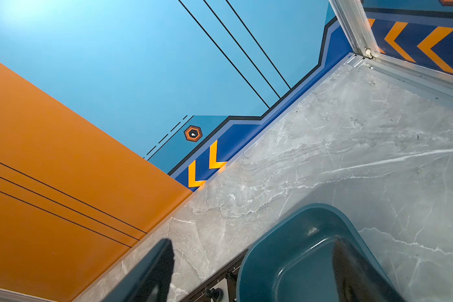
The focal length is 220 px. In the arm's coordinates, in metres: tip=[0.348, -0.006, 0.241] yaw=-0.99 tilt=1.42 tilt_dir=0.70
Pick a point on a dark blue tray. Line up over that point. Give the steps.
Dark blue tray: at (288, 293)
Going straight down, the gripper lands: below the picture
Error right in the picture ≈ -0.115 m
Error up in the picture ≈ 0.055 m
Picture right, in the arm's axes = (cos(yaw), sin(yaw)) = (cos(-0.99), sin(-0.99)) = (0.549, -0.836)
Picture up, in the arm's axes = (-sin(yaw), cos(yaw)) = (0.836, 0.549)
Move = error right × picture right + error up × picture up = -0.115 × (0.549, -0.836) + 0.055 × (0.836, 0.549) = (-0.017, 0.126) m
New position = tip + move = (0.348, -0.006) + (-0.017, 0.126) = (0.331, 0.120) m
Distance to move = √((-0.017)² + 0.126²) = 0.127 m
Lined up already (within 0.02 m)? 0.127 ≥ 0.02, so no
